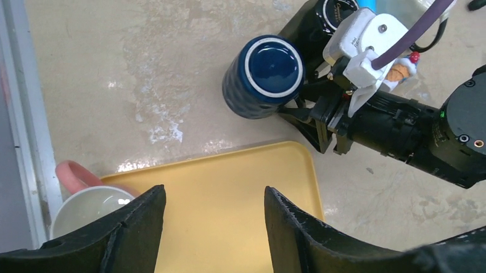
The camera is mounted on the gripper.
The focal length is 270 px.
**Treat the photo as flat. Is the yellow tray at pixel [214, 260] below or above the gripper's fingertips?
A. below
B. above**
A. below

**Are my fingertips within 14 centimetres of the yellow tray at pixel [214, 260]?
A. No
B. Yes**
A. No

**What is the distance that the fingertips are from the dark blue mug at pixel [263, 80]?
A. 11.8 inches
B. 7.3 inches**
B. 7.3 inches

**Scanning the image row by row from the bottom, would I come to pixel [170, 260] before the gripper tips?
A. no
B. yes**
B. yes

